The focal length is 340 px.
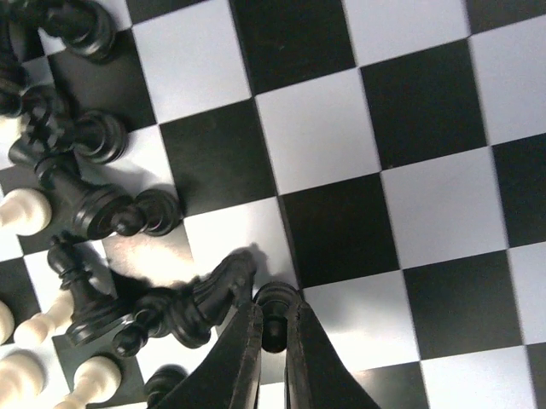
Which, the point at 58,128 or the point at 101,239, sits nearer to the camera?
the point at 58,128

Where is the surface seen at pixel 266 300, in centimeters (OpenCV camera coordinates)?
(-0.2, 2.9, 9.8)

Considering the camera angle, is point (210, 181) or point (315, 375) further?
point (210, 181)

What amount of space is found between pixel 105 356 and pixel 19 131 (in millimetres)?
84

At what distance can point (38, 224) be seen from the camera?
0.112 metres

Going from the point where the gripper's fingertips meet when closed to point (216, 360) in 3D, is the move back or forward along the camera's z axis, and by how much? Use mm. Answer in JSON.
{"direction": "back", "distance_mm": 36}

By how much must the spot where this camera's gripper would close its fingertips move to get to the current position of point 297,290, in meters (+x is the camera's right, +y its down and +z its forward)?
(0.006, -0.004, 0.012)

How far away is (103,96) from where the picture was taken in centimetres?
10.8

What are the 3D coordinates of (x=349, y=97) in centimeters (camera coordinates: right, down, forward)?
(2.3, -3.1, 9.9)

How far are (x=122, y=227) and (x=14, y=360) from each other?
0.082 metres

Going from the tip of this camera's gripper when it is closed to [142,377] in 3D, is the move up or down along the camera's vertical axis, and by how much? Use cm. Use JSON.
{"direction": "down", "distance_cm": 3.1}

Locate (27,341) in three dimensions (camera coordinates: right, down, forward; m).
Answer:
(-0.072, 0.041, 0.098)

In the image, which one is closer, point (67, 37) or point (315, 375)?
point (315, 375)

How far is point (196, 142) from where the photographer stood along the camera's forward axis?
107 millimetres

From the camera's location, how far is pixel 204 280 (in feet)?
0.355

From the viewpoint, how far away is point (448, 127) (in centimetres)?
9.7

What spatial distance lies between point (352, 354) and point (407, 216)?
49 millimetres

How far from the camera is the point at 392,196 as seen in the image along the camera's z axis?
101 millimetres

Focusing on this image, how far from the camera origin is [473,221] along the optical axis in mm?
100

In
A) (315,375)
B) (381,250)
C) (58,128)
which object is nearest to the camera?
(315,375)

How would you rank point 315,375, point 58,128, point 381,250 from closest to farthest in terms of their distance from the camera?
1. point 315,375
2. point 58,128
3. point 381,250

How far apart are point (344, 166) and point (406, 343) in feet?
0.199

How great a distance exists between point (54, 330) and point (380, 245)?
4.15 inches

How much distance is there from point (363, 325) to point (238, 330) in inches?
2.11

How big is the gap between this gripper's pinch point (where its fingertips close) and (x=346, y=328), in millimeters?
28

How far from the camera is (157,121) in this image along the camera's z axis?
107mm

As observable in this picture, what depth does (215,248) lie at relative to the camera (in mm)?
110
